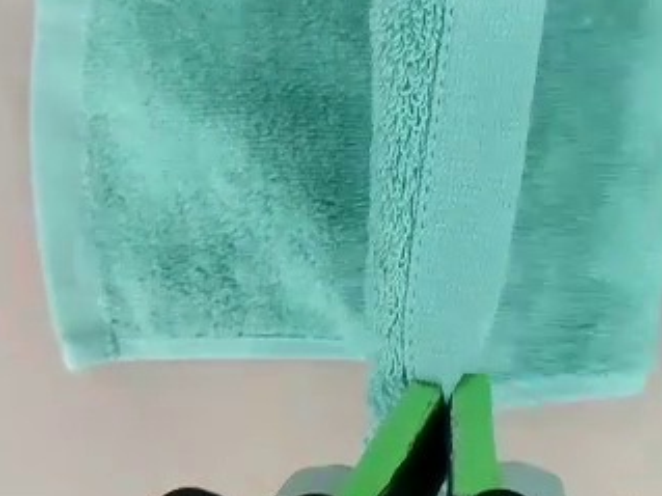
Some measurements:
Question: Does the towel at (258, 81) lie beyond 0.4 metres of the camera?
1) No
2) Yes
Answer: 1

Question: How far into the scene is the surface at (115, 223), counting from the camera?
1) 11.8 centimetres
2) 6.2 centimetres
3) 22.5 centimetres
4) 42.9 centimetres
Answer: 3

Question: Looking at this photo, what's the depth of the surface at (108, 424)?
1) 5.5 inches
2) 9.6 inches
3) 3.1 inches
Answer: 2

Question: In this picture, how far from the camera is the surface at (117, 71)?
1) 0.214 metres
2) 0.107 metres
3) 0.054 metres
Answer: 1

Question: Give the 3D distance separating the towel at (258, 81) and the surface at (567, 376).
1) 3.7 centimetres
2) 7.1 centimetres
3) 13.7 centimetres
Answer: 3

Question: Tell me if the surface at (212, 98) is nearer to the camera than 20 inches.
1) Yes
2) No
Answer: 1

